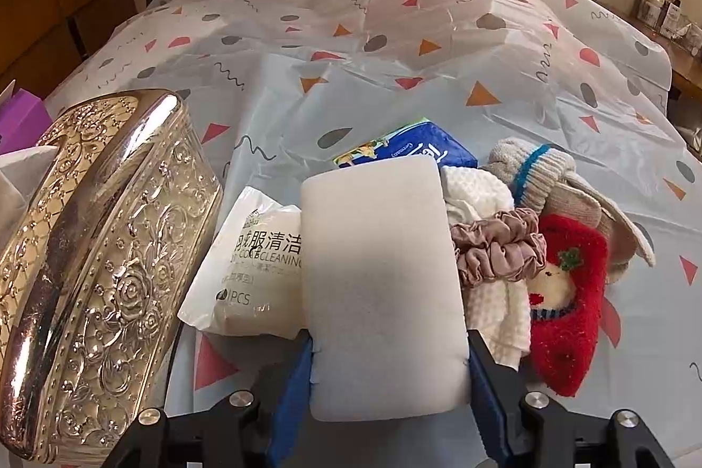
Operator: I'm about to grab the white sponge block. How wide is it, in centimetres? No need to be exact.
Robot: About 6 cm.
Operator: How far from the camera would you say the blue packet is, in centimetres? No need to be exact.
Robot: About 20 cm.
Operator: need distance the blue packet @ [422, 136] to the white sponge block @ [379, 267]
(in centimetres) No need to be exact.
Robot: About 12 cm.
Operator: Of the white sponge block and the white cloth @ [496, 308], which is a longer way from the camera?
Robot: The white cloth.
